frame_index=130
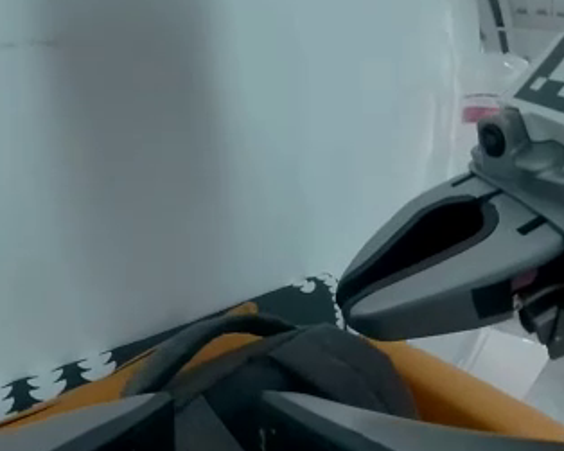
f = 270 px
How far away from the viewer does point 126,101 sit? roughly 268 mm
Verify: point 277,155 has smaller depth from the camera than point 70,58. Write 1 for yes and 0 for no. 0
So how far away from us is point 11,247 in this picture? roughly 197 mm
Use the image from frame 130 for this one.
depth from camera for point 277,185 roughly 475 mm
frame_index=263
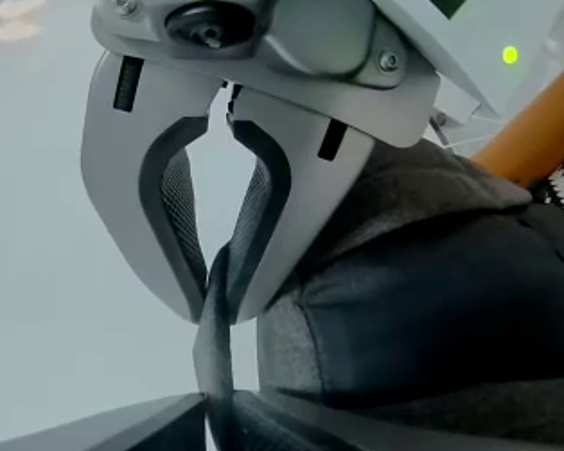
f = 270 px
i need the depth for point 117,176 roughly 92 mm
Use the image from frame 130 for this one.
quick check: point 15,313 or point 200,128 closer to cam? point 15,313
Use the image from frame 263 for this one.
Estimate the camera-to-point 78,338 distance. roughly 324 mm
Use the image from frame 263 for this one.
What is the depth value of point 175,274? roughly 113 mm
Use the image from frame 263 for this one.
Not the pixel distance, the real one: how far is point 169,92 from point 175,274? roughly 75 mm
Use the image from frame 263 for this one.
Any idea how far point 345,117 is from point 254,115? roughly 34 mm
